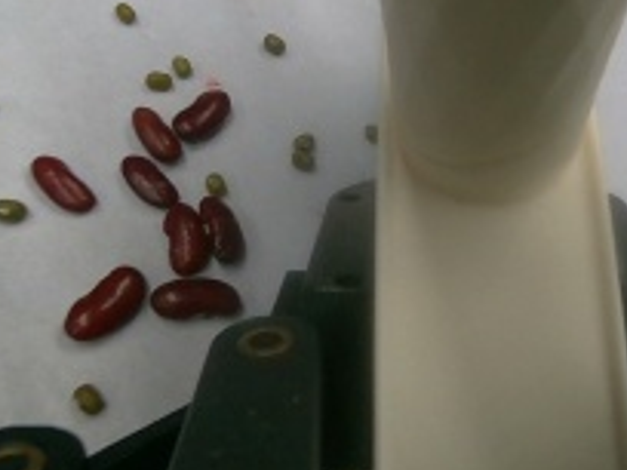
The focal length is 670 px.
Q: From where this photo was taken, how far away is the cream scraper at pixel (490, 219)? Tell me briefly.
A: From the lens, the cream scraper at pixel (490, 219) is about 8.4 centimetres away.
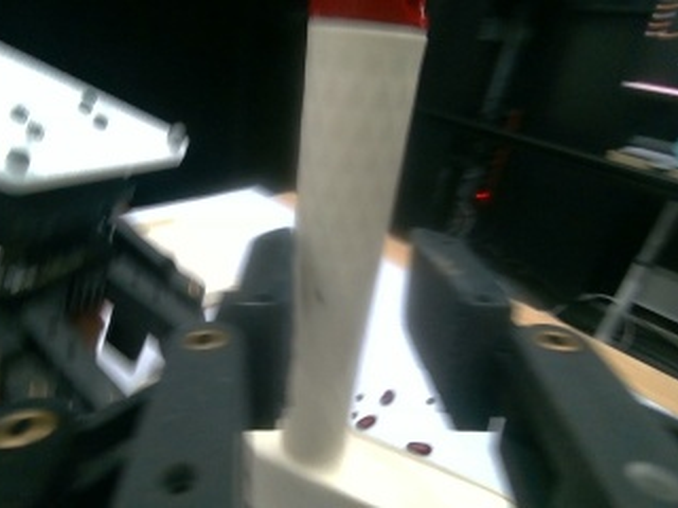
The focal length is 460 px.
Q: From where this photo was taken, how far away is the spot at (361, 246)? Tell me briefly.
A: From the lens, the spot at (361, 246) is about 9.2 centimetres away.
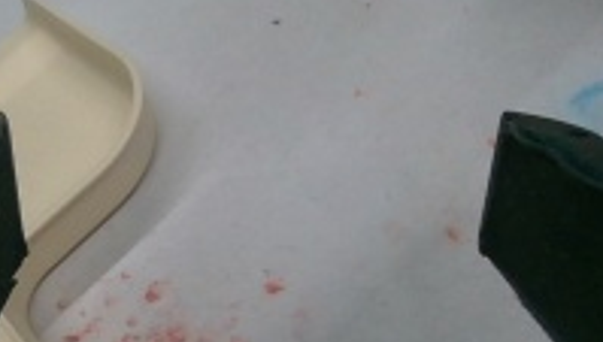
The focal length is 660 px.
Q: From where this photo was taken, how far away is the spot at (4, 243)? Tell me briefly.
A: From the lens, the spot at (4, 243) is about 9.8 centimetres away.
